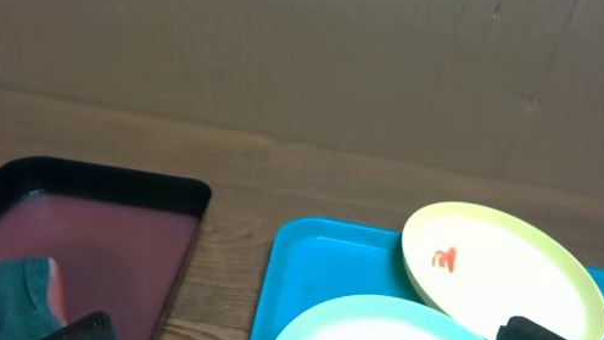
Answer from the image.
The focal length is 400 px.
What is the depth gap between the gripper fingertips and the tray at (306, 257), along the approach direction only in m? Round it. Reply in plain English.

Around 0.24 metres forward.

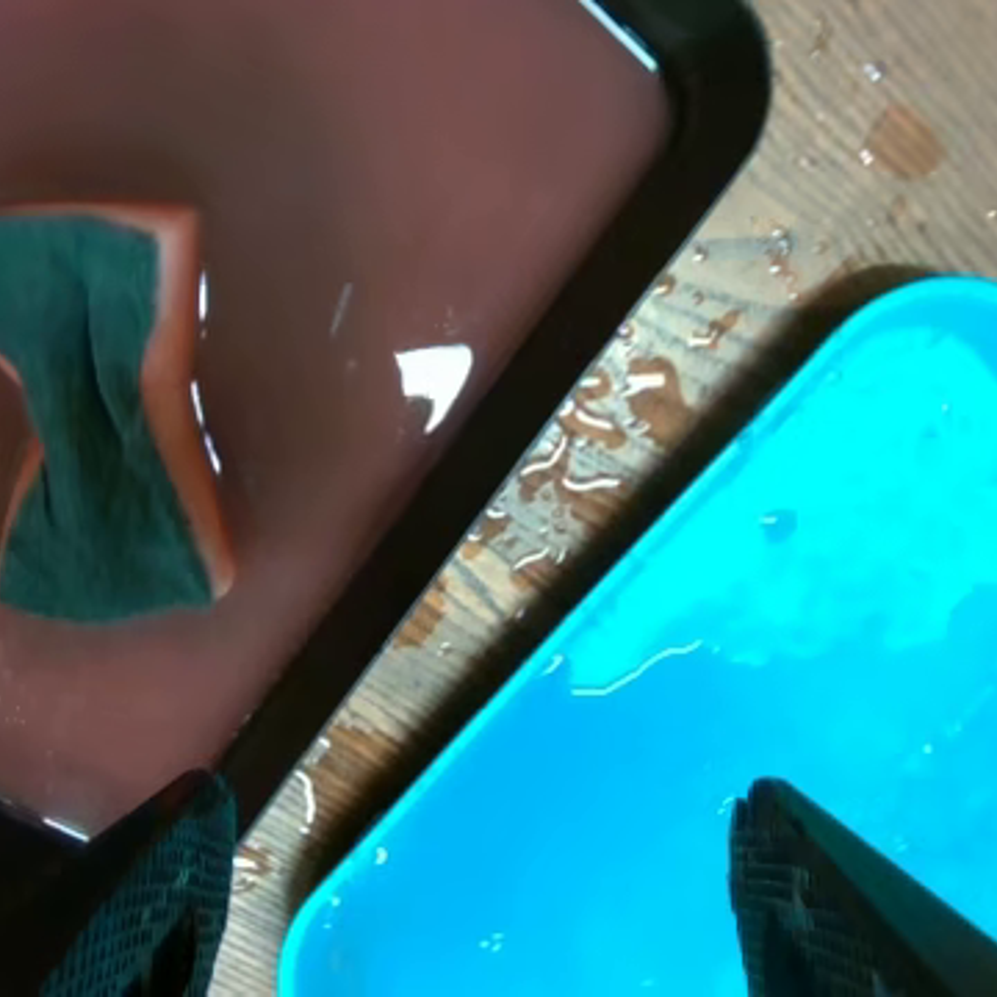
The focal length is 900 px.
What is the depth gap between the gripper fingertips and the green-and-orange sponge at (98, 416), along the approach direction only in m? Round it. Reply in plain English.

Around 0.11 metres forward.

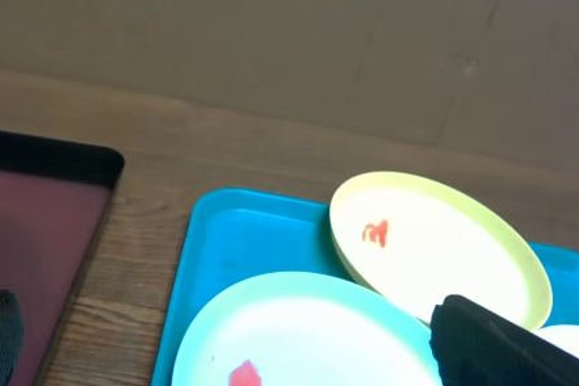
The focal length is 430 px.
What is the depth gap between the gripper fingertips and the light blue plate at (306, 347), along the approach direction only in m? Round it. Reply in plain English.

Around 0.13 metres forward.

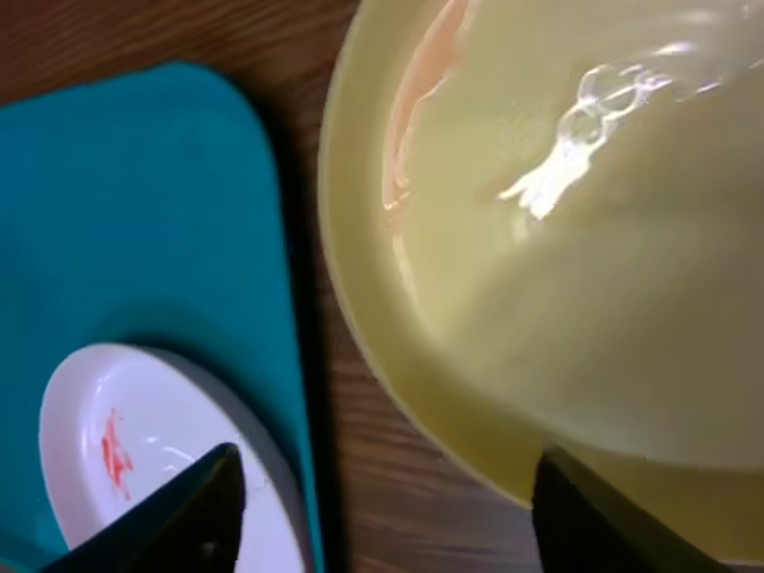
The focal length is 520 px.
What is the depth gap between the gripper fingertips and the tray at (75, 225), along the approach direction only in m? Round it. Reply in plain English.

Around 0.18 metres forward.

